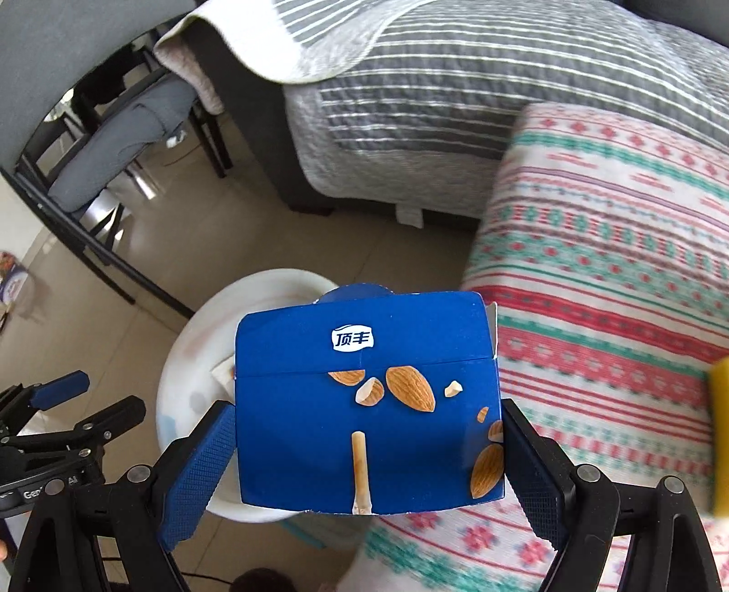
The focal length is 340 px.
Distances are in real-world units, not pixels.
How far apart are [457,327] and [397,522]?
0.114 m

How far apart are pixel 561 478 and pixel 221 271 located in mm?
828

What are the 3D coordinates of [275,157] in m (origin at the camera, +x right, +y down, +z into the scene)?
(-0.185, -0.304, 0.625)

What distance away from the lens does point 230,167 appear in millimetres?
1045

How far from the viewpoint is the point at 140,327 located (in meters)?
0.769

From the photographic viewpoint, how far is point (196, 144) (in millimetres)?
1325

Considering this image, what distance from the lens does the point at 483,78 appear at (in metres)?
0.296

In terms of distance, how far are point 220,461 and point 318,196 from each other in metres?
0.666

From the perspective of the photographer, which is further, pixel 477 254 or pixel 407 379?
pixel 477 254

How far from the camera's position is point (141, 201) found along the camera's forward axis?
1212 millimetres

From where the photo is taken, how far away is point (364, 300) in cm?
9.6

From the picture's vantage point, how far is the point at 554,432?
0.457 feet

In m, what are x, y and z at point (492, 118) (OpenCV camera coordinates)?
(0.145, -0.218, 0.329)

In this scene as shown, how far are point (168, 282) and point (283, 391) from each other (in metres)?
0.911

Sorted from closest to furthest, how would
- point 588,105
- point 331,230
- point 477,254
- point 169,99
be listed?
point 477,254
point 588,105
point 169,99
point 331,230

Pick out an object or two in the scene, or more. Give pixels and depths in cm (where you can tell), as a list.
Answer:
- yellow sponge [720, 437]
- bin [182, 364]: 26.4 cm
- blue almond-stick box [365, 410]: 8.5 cm
- striped patterned cloth [615, 273]: 16.7 cm

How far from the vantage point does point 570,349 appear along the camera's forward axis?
15.6 centimetres

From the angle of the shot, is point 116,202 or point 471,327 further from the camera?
point 116,202
